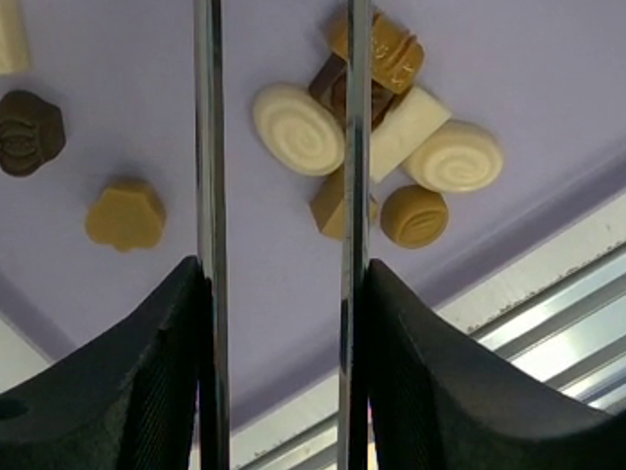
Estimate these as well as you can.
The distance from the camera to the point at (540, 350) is 32 cm.
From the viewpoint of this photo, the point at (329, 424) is 32 cm away.
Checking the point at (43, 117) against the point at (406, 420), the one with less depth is the point at (406, 420).
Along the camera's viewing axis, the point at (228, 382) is 29 cm out.
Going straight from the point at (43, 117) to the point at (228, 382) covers 13 cm.
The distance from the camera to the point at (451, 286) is 29 cm.
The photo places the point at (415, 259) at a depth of 28 cm.
